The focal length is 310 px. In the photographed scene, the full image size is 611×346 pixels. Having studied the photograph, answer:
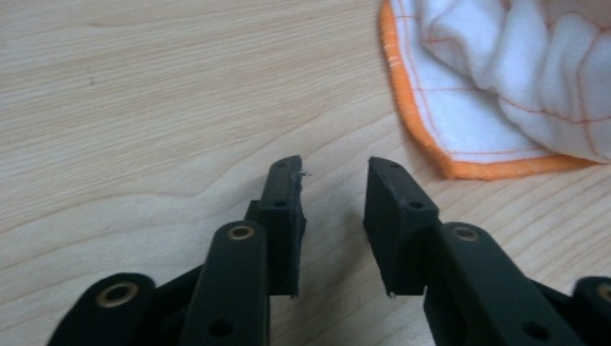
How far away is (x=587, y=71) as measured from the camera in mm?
112

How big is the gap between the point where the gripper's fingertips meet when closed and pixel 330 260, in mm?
23

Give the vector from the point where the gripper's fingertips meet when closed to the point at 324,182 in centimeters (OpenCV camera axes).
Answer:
(-0.2, -0.4, 0.6)

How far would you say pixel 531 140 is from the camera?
13.4 cm

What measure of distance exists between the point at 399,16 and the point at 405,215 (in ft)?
0.424

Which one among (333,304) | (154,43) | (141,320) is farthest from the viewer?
(154,43)

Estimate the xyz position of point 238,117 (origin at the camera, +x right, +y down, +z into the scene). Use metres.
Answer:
(-0.028, -0.024, 0.132)

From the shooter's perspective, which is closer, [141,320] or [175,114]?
[141,320]

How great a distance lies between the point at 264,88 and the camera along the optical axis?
0.141 meters

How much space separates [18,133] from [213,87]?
0.256 feet

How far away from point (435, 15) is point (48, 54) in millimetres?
181

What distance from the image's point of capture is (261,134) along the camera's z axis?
5.06 inches

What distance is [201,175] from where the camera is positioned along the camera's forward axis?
4.65 inches

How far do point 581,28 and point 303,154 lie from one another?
11.6 cm

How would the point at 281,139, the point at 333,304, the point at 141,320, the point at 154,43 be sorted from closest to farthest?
1. the point at 141,320
2. the point at 333,304
3. the point at 281,139
4. the point at 154,43

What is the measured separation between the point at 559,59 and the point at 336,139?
0.091 m

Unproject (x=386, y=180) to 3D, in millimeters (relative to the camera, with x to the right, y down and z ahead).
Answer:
(22, 2, 84)

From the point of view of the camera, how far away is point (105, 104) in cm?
13.2

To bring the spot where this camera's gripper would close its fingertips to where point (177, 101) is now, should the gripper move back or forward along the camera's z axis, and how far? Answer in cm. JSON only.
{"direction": "forward", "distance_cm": 2.1}

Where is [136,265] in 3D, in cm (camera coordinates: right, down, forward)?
(-5.5, 3.0, 10.1)

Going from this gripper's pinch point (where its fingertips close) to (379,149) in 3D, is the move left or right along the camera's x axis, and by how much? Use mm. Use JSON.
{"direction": "right", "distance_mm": 21}

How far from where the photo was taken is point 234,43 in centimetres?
15.4

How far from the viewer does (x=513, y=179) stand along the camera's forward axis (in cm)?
12.4

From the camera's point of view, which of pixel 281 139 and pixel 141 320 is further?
pixel 281 139

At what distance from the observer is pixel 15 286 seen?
9.7 cm

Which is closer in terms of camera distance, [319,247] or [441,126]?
[319,247]

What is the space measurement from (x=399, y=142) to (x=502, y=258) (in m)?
0.076
